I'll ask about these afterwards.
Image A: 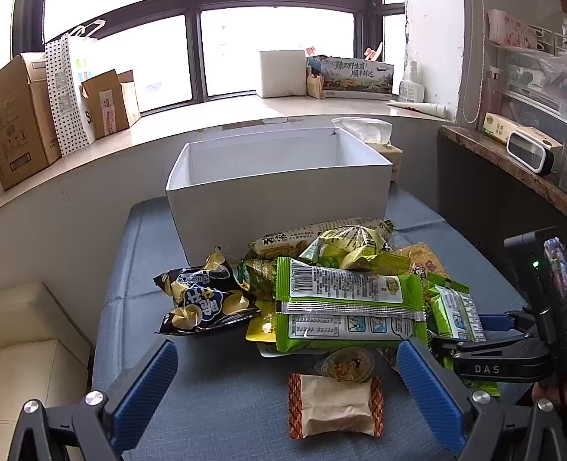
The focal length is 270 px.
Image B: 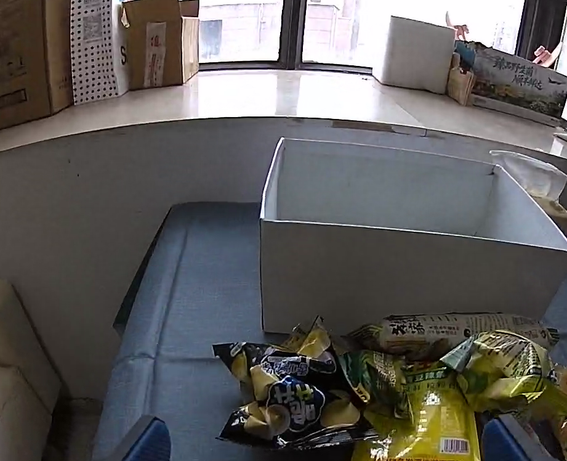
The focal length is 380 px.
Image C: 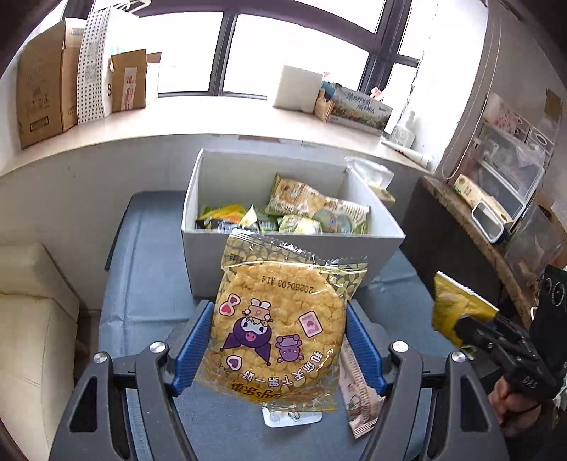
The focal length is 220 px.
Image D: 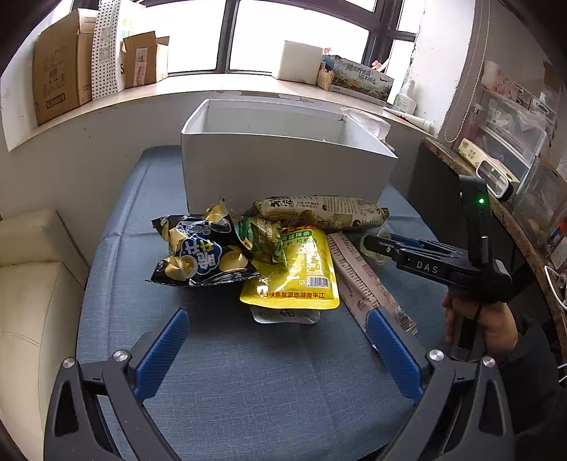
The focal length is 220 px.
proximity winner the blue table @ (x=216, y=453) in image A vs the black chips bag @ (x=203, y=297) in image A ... The blue table.
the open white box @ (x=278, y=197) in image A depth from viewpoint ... 12.5 in.
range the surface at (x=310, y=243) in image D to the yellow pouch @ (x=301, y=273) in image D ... 1.6 in.
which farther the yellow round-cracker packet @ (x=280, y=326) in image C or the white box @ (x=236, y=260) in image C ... The white box.
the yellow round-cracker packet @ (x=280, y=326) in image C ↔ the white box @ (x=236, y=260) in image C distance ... 1.8 in.
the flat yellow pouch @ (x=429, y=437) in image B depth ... 8.3 in.
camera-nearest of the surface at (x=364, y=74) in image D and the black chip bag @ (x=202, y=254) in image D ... The black chip bag @ (x=202, y=254) in image D.
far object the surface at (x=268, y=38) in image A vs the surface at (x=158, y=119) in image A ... The surface at (x=268, y=38) in image A.
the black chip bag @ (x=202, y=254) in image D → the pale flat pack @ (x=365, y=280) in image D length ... 6.9 in.
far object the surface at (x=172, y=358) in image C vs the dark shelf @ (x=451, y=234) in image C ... The dark shelf @ (x=451, y=234) in image C.
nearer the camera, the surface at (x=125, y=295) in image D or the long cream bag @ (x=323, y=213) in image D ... The surface at (x=125, y=295) in image D.
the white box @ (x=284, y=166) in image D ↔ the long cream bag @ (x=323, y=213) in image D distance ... 2.9 in.
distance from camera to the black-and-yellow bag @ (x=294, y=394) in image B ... 9.2 in.
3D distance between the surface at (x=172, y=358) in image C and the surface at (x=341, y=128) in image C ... 31.5 in.
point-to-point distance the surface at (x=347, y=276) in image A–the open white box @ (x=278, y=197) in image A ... 5.4 in.
